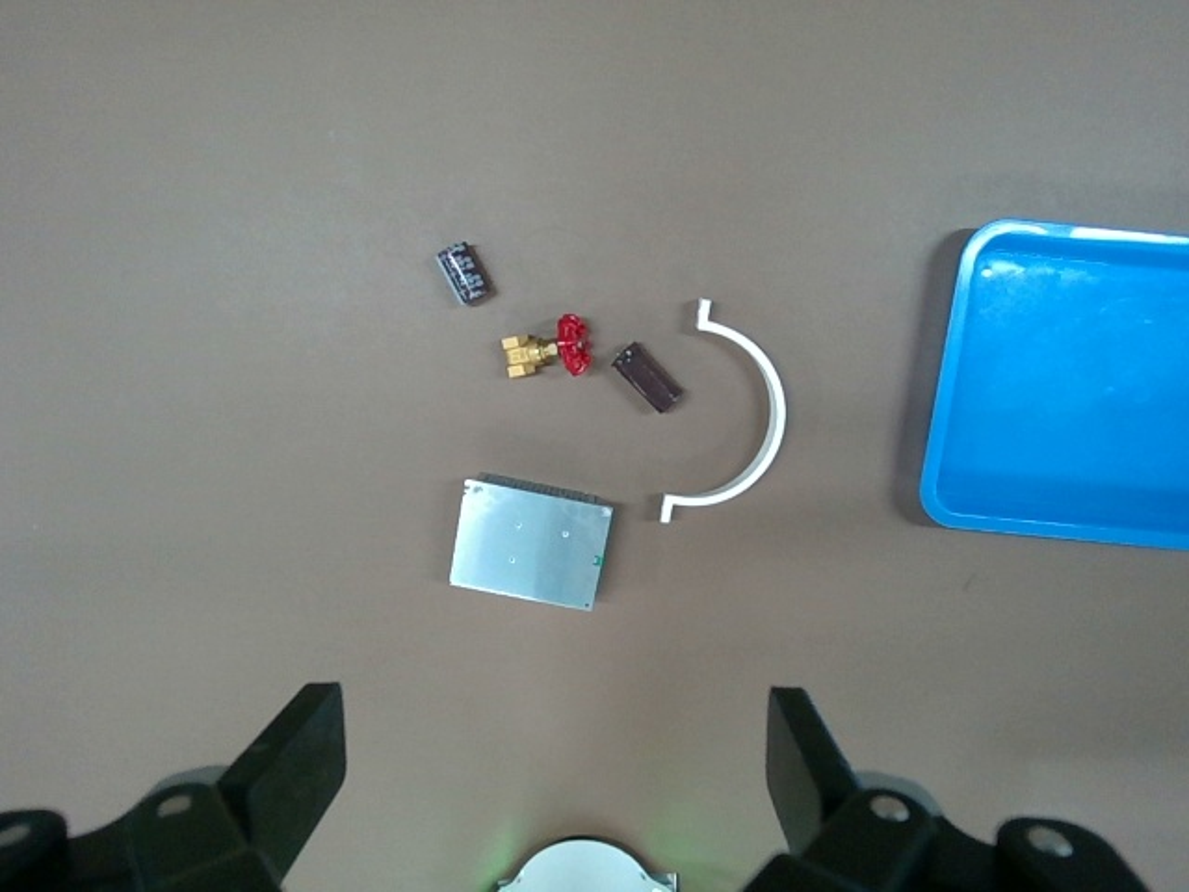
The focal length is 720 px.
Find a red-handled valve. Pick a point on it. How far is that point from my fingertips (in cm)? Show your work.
Where the fingertips would meet: pixel (555, 726), depth ≈ 16.4 cm
Red-handled valve: pixel (571, 329), depth ≈ 59.8 cm
Ahead = object depth − fingertip depth = 59.8 − 16.4 = 43.4 cm
Right of the fingertips ≈ -1.4 cm
Down from the fingertips ≈ -16.5 cm
Total distance = √(ahead² + right² + down²) = √(43.4² + (-1.4)² + (-16.5)²) = 46.5 cm
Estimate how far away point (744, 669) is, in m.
0.694
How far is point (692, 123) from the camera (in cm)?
60.3
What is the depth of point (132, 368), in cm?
64.8
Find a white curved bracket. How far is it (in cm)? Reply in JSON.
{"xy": [777, 409], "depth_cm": 62.4}
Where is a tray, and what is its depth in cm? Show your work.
Pixel: (1059, 435)
Edge pixels: (1052, 535), (1081, 228)
Size in pixels = √((1081 − 1052)² + (535 − 228)²) = 308 px
Real size ≈ 26.2 cm
Distance from the camera = focal length × real size ÷ size in pixels = 720 × 26.2 ÷ 308 = 61.2 cm
